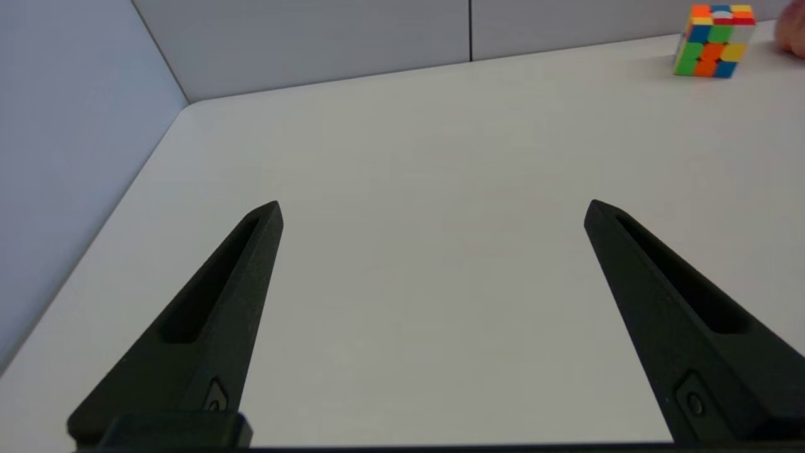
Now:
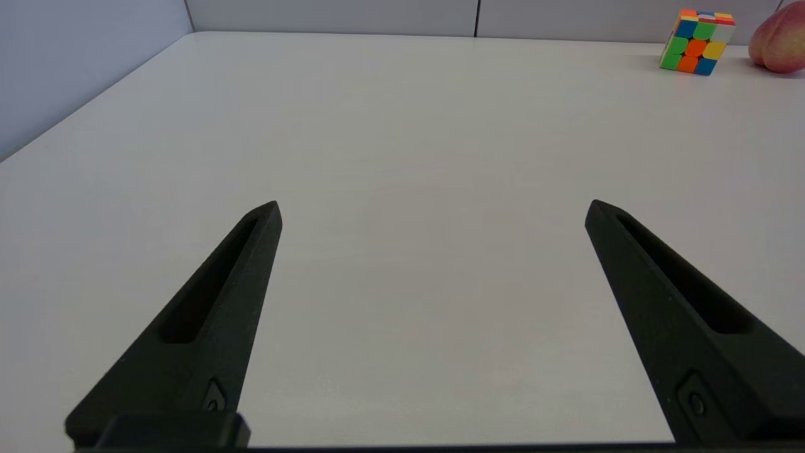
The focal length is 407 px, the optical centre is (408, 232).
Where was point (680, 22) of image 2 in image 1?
[692, 27]
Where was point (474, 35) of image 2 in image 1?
[470, 59]
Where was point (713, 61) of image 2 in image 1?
[733, 63]
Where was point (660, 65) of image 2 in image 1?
[674, 72]
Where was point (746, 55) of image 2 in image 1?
[772, 39]
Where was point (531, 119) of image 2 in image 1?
[539, 179]
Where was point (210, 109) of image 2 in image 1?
[220, 213]
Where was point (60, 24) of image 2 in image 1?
[67, 159]
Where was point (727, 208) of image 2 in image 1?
[755, 282]
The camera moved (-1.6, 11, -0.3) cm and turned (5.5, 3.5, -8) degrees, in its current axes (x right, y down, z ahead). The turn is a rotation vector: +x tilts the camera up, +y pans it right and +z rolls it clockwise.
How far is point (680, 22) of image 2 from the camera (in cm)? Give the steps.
Match in image 1: (692, 27)
Lens distortion: small
Corrected for the turn = (692, 27) rotated by (-5.5, -3.5, 8) degrees = (668, 117)
Parallax in y = 117 - 22 = 95 px
Pixels from centre = 117 - 232 = -115 px
Depth = (focal length * move down - pixels from centre * move ahead) / parallax = (407 * 11 - (-115) * (-0.3)) / 95 = (4477 - 34.5) / 95 = 4442.5 / 95 = 46.8 cm
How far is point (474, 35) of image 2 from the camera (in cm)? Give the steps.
Match in image 1: (470, 59)
Lens distortion: small
Corrected for the turn = (470, 59) rotated by (-5.5, -3.5, 8) degrees = (463, 113)
Parallax in y = 113 - 35 = 78 px
Pixels from centre = 113 - 232 = -119 px
Depth = (focal length * move down - pixels from centre * move ahead) / parallax = (407 * 11 - (-119) * (-0.3)) / 78 = (4477 - 35.7) / 78 = 4441.3 / 78 = 56.9 cm
